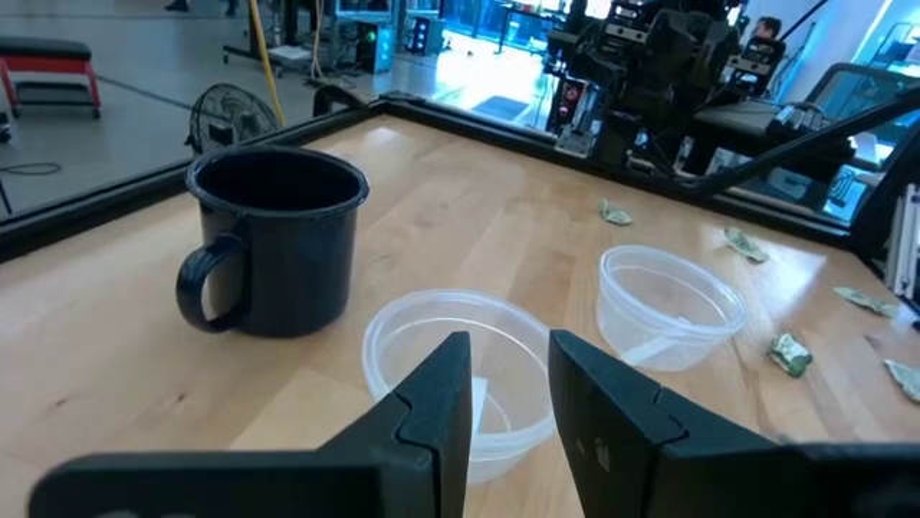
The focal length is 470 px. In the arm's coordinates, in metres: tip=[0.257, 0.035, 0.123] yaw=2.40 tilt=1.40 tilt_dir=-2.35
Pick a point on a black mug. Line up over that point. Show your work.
Black mug: at (279, 194)
Going straight down, the gripper lands: below the image
Error right in the image ≈ -0.127 m
Error up in the image ≈ 0.220 m
Image right, in the arm's axes = (cos(yaw), sin(yaw)) = (cos(2.40), sin(2.40)) = (-0.737, 0.675)
Image up, in the arm's axes = (-sin(yaw), cos(yaw)) = (-0.675, -0.737)
Move = error right · image right + error up · image up = -0.127 · (-0.737, 0.675) + 0.220 · (-0.675, -0.737) = (-0.055, -0.248) m
New position = tip + move = (0.257, 0.035) + (-0.055, -0.248) = (0.202, -0.213) m
Length of the move = √((-0.055)² + (-0.248)²) = 0.254 m
Lined up before the move (within 0.02 m)? 0.254 ≥ 0.02, so no
